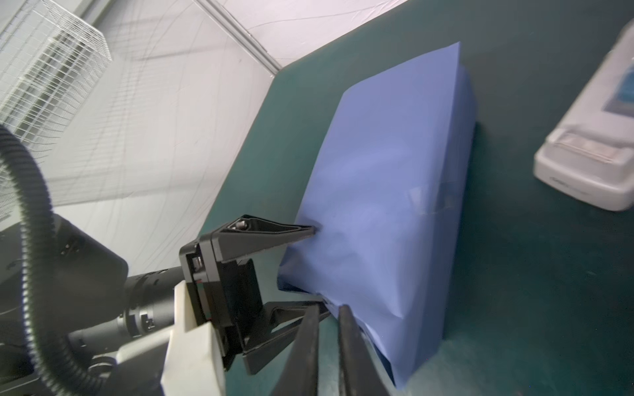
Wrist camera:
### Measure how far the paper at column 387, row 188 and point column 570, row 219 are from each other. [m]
Estimated: 0.12 m.

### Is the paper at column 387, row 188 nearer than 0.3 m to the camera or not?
yes

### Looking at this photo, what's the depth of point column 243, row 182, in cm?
Roughly 56 cm from the viewpoint.

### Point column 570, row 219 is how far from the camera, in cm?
Estimated at 15 cm.

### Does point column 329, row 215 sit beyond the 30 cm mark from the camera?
no

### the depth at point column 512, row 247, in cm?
About 17 cm.

